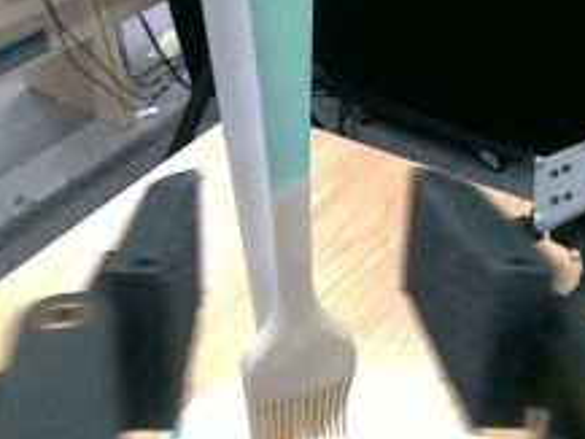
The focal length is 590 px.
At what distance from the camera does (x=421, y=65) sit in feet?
4.348

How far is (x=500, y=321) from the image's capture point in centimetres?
7.8

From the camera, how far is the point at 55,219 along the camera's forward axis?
4.837ft

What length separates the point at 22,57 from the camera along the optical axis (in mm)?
1420

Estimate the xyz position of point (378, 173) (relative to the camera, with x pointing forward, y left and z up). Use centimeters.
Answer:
(61.1, -8.8, 4.8)

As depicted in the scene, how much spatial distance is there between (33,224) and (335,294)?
1191 millimetres

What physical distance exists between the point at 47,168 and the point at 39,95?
460 mm

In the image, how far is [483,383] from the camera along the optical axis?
84 millimetres

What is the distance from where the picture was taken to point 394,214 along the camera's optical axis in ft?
1.860

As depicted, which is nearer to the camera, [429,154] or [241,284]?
[241,284]

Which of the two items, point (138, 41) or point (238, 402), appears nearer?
point (238, 402)

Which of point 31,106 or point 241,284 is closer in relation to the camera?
point 241,284

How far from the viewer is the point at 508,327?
0.079 metres

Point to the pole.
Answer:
(227,63)

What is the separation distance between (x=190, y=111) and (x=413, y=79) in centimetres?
55.0

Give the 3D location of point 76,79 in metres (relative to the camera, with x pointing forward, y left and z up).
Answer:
(1.738, 0.667, 0.433)

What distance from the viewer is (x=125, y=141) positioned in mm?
1709

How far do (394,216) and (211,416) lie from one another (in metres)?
0.255
